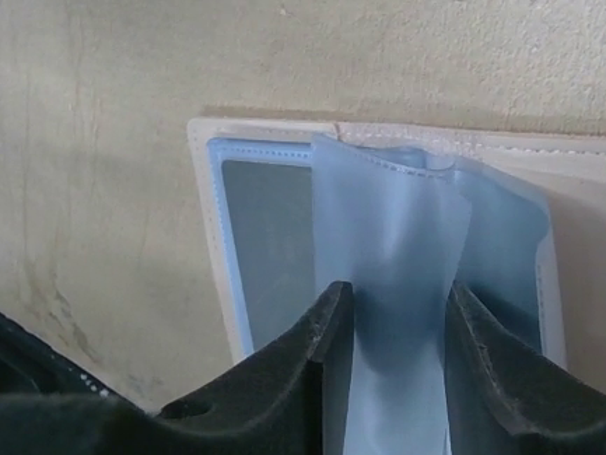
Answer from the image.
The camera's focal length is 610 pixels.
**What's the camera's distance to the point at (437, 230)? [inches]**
Its depth is about 5.4 inches.

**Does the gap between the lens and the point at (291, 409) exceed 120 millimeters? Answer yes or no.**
No.

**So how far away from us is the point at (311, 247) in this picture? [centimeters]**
Around 17.8 centimeters.

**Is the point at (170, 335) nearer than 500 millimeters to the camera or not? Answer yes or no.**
Yes.

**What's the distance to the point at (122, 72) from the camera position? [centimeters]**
I'd estimate 21.6 centimeters.

